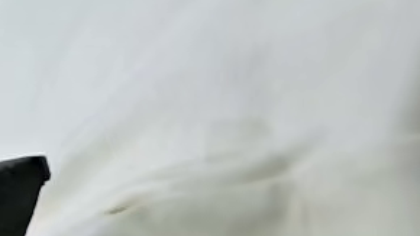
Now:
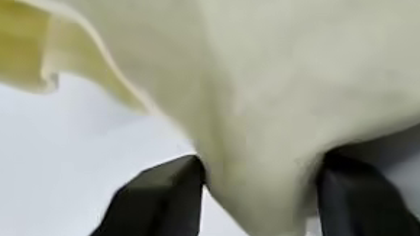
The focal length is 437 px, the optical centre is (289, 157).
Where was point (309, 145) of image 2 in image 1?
out of view
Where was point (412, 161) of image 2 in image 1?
out of view
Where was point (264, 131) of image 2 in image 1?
out of view
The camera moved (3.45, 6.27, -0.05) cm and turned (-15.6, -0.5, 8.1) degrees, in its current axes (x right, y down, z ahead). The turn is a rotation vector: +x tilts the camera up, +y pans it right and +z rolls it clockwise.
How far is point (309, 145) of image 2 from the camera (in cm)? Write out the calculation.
In image 1: out of view, so can't triangulate
Depth by eye ≈ 8.6 cm
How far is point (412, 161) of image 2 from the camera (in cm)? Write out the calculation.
In image 1: out of view, so can't triangulate
Depth by eye ≈ 8.7 cm
